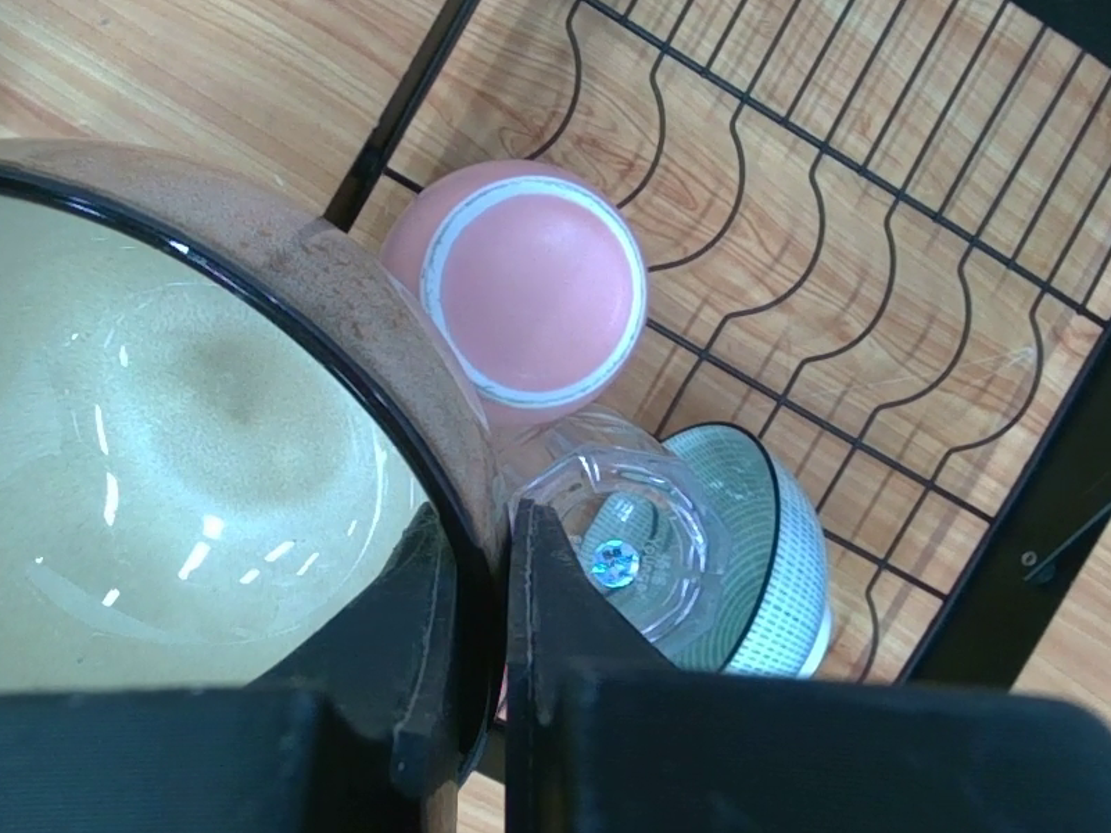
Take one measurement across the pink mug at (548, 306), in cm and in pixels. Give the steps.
True span ≈ 6.7 cm
Endpoints: (455, 172), (605, 389)
Apparent span = √((605 − 455)² + (389 − 172)²) = 264 px
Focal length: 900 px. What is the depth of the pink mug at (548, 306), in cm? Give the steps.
Depth = focal length × true span ÷ apparent span = 900 × 6.7 ÷ 264 = 22.8 cm
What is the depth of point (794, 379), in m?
0.35
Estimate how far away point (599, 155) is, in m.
0.34
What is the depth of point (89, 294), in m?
0.16
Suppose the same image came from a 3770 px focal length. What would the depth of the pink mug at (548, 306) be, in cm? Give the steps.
Depth = focal length × true span ÷ apparent span = 3770 × 6.7 ÷ 264 = 95.7 cm
